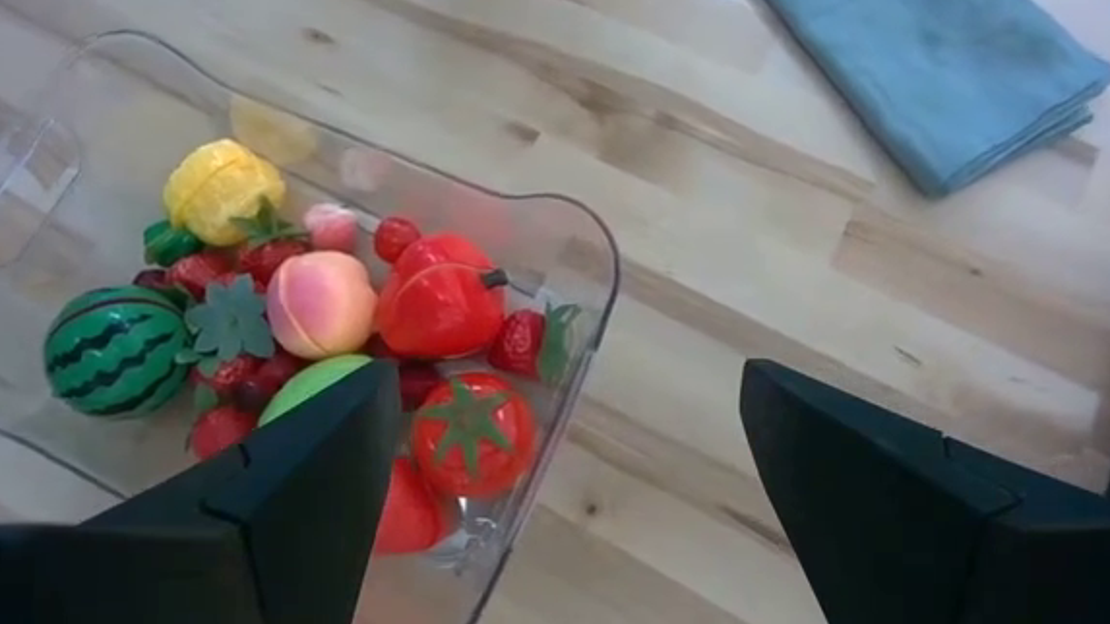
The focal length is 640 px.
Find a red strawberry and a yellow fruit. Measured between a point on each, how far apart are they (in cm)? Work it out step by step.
Red strawberry: pixel (223, 427), depth ≈ 28.9 cm
Yellow fruit: pixel (223, 181), depth ≈ 31.5 cm
Difference across the image ≈ 11.8 cm
Depth difference = 31.5 - 28.9 = 2.6 cm
Straight-line distance = √(difference across the image² + depth difference²) = √(11.8² + 2.6²) = 12.1 cm
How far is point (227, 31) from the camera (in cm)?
39.5
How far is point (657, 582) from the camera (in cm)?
29.3
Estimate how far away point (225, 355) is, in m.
0.301
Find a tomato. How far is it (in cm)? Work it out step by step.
Location: (473, 429)
Edge pixels: (411, 434), (535, 434)
Size in the image = 535 - 411 = 124 px
Actual size ≈ 5.4 cm
Distance from the camera = focal length × actual size / size in the image = 640 × 5.4 / 124 = 27.9 cm
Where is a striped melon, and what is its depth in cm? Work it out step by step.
Location: (115, 340)
Edge pixels: (117, 287), (117, 413)
Size in the image = 413 - 287 = 126 px
Actual size ≈ 5.7 cm
Distance from the camera = focal length × actual size / size in the image = 640 × 5.7 / 126 = 29.0 cm
